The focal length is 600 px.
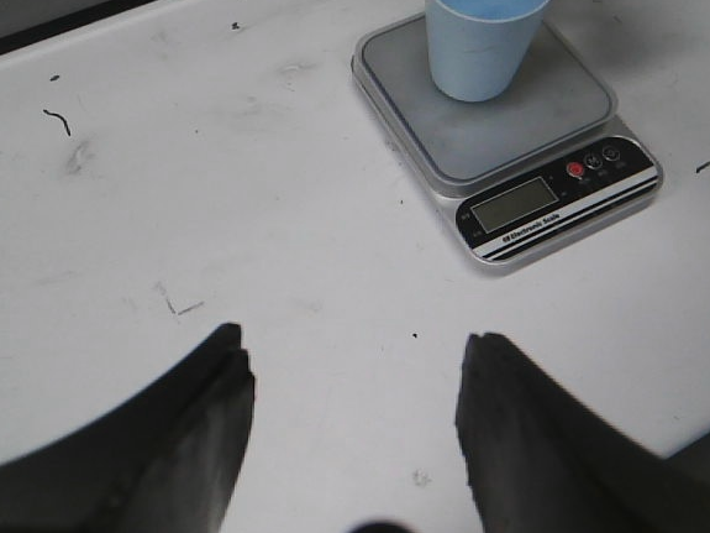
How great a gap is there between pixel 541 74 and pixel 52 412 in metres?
0.379

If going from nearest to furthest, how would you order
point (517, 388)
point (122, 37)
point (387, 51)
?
1. point (517, 388)
2. point (387, 51)
3. point (122, 37)

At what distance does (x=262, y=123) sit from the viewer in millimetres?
452

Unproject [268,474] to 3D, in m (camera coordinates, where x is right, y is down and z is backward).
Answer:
(-0.048, 0.115, -0.347)

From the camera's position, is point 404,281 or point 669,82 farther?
point 669,82

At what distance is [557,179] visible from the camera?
1.298 ft

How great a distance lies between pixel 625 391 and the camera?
358 millimetres

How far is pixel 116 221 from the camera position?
420 mm

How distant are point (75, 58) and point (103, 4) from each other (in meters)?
0.059

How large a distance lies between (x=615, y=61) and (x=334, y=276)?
0.281 meters

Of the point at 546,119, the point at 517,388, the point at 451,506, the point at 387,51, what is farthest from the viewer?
the point at 387,51

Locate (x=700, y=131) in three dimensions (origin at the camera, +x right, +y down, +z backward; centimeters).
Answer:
(25.0, -9.8, -43.3)

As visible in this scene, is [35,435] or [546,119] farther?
[546,119]

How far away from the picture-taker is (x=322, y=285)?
0.394m

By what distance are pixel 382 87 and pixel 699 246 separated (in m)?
0.235

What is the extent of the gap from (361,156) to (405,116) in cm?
4.9

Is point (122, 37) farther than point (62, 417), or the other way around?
point (122, 37)

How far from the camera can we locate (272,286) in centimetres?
39.5

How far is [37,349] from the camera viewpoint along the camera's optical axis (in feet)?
1.258

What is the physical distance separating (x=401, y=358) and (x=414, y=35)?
0.231m

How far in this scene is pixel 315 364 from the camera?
372 mm

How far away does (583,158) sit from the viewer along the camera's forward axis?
0.401 metres

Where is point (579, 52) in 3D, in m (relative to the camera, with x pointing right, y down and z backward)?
(0.177, -0.168, -0.469)
